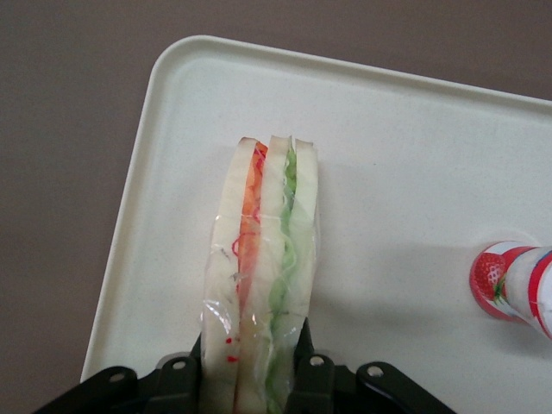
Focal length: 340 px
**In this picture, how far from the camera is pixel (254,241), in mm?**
I'd say 127 millimeters.

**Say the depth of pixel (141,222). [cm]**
Approximately 21.6 centimeters.

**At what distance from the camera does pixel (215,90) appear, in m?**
It's roughly 0.221 meters from the lens.

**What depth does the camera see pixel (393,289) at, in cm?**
It's about 21.1 centimeters away.

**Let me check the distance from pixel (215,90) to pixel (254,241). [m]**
Just about 0.135 meters.

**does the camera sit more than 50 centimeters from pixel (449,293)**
No.

